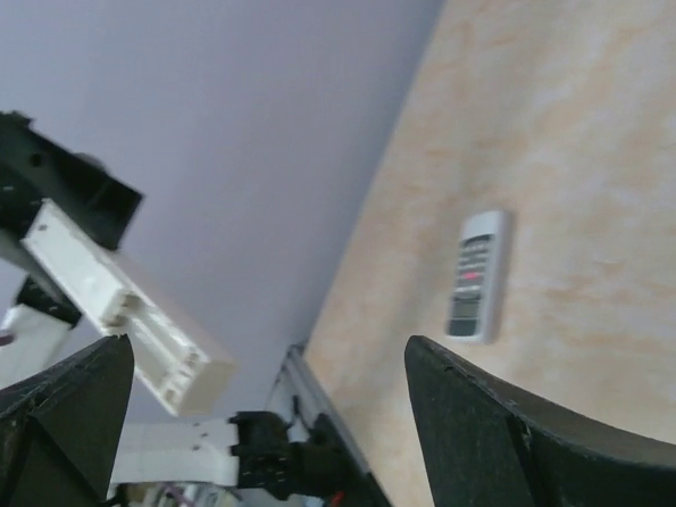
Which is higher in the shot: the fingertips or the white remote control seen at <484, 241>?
the white remote control seen at <484, 241>
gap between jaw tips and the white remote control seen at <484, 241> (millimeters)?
393 millimeters
